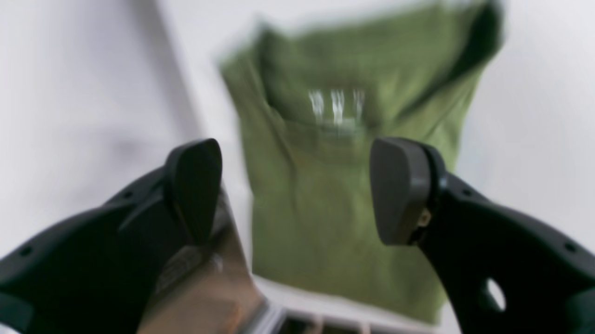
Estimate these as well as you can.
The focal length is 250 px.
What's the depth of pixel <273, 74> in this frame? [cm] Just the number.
23.3
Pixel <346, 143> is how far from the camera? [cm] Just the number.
22.5
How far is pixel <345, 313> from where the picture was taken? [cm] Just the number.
27.2
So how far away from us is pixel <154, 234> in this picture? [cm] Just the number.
7.0
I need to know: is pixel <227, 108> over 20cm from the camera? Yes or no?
Yes
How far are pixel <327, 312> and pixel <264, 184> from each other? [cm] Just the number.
16.1
